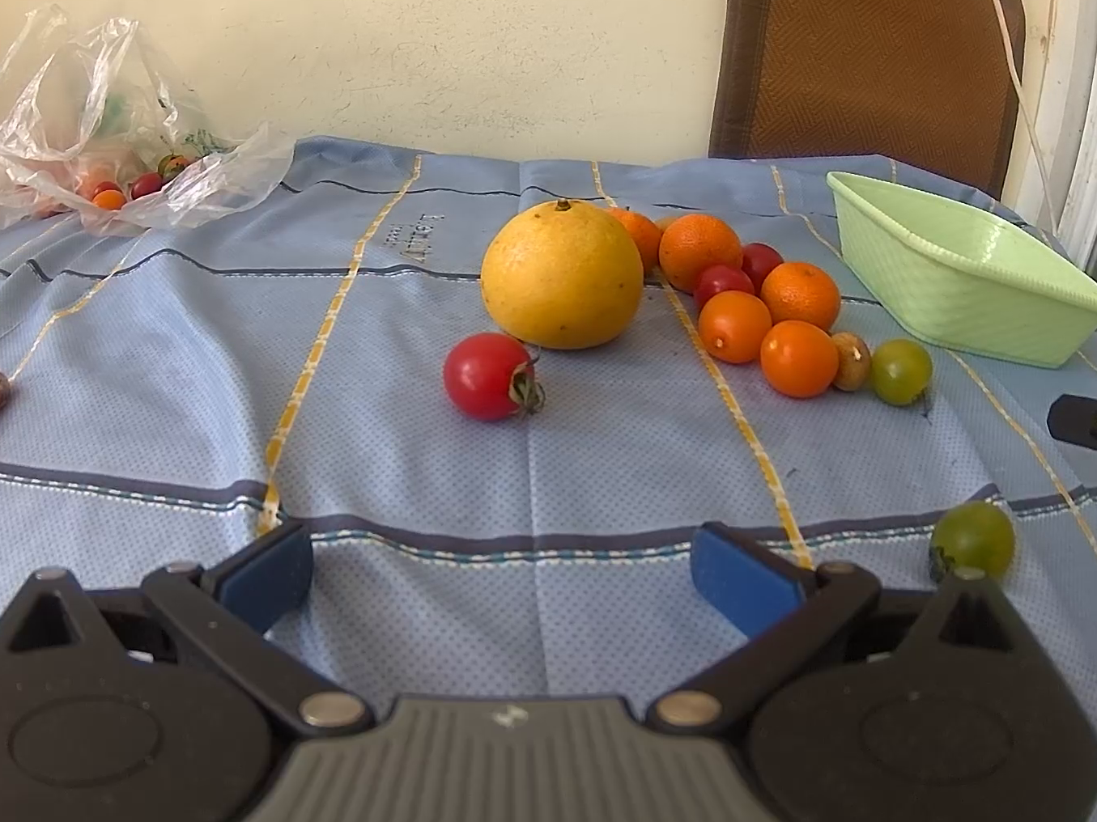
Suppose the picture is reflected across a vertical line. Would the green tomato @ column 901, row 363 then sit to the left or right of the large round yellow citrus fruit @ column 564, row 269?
left
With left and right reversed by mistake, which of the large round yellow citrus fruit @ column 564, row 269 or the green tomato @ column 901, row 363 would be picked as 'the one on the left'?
the green tomato
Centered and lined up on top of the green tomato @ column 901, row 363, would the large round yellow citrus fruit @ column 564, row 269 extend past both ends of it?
yes
